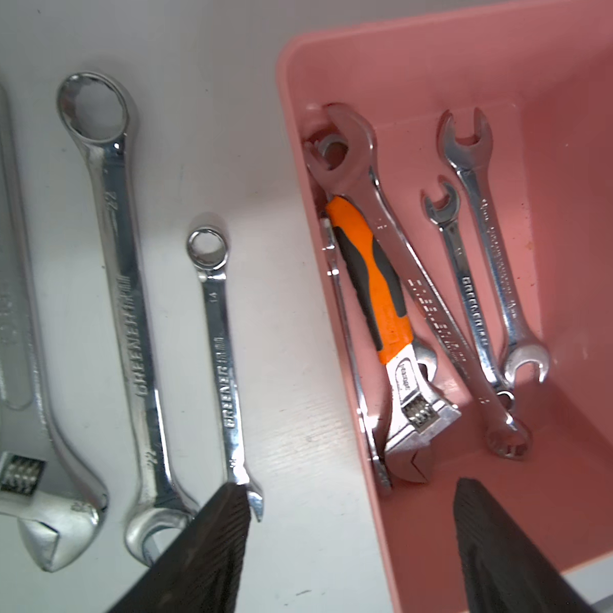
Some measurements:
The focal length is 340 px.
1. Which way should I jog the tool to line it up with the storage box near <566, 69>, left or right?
right
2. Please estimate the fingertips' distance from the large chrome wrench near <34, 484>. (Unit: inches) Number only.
8.0
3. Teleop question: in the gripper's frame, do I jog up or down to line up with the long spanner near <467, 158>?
up
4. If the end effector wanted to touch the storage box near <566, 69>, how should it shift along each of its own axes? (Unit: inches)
4.1 right; 4.3 up; 5.5 forward
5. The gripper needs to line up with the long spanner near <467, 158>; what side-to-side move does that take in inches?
2.7 right
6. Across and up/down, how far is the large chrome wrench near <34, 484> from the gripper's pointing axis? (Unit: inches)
6.9 left; 3.1 down
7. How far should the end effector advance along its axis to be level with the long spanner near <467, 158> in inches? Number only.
6.3
